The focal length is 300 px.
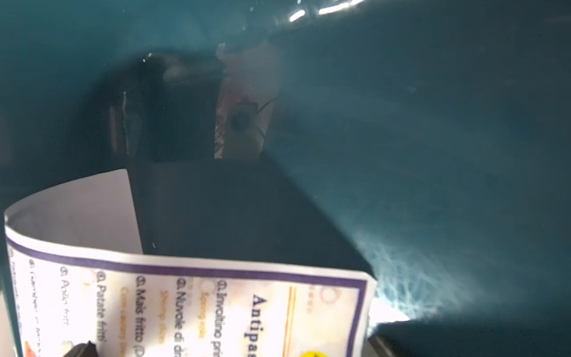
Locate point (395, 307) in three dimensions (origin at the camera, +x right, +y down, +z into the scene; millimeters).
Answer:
(31, 35, 93)

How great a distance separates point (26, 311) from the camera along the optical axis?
0.08m

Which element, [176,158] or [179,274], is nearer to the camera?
[179,274]

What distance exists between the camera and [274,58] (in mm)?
101

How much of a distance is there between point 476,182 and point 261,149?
6.2cm

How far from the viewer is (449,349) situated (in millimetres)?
88

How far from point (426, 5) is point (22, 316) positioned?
142 mm

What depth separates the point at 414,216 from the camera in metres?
0.09

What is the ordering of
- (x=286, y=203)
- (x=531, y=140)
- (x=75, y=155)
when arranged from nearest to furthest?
(x=531, y=140), (x=286, y=203), (x=75, y=155)

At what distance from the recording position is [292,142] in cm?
10.3

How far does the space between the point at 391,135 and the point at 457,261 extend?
34 mm

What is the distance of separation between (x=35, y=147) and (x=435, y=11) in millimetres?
154

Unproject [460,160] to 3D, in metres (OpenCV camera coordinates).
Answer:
(0.040, -0.004, 0.080)

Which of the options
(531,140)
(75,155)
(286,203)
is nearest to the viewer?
(531,140)

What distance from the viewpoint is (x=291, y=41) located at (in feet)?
0.32

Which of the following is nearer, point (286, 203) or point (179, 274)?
point (179, 274)

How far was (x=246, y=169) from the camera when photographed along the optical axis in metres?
0.12

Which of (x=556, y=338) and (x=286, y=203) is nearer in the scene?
(x=556, y=338)

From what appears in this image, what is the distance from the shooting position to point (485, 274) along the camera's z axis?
0.265 ft

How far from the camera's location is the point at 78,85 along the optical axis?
0.401ft

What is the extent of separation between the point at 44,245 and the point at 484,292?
0.388 ft

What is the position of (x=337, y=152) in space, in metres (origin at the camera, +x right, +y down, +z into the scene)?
(0.015, -0.007, 0.096)

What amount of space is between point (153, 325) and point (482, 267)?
88mm
